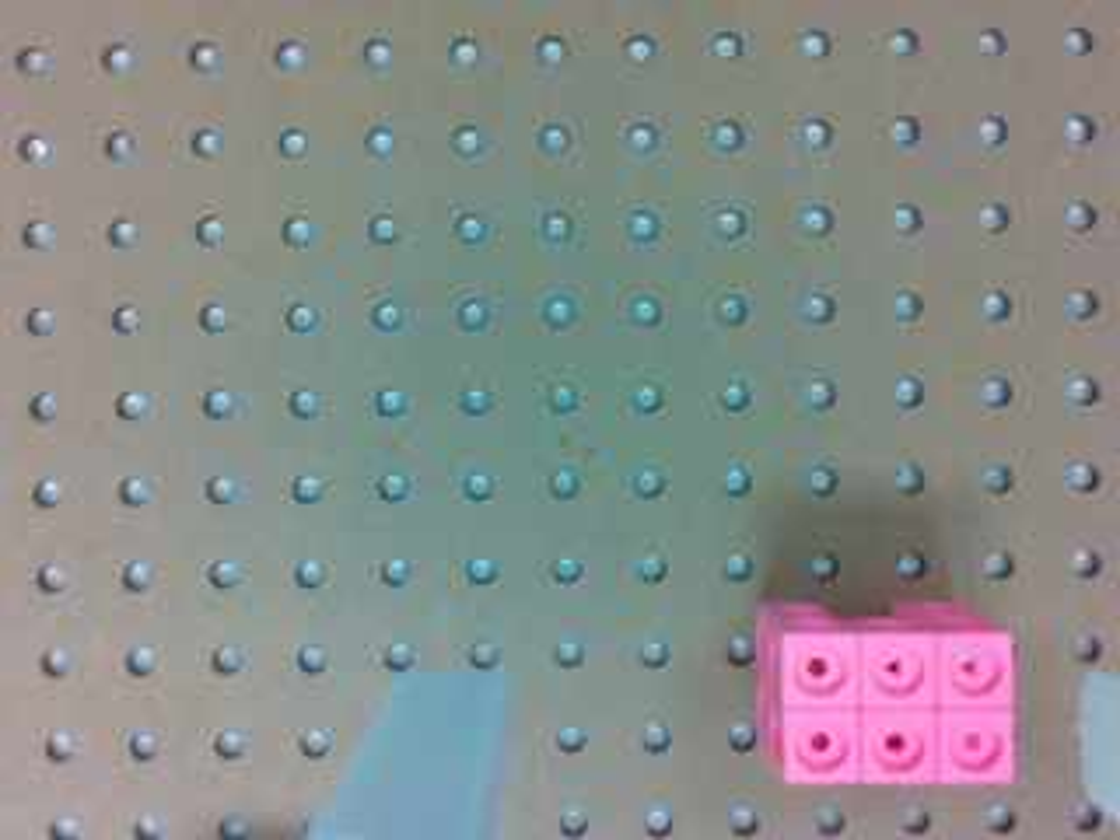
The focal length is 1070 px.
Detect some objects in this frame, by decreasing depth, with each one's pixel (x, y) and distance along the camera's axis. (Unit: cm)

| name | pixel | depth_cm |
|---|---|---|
| pink toy block | [922, 614] | 38.2 |
| pink toy block | [768, 715] | 38.0 |
| pink toy block | [817, 747] | 36.1 |
| pink toy block | [817, 663] | 35.7 |
| pink toy block | [897, 747] | 35.6 |
| pink toy block | [974, 747] | 35.5 |
| pink toy block | [974, 666] | 35.5 |
| pink toy block | [897, 659] | 35.4 |

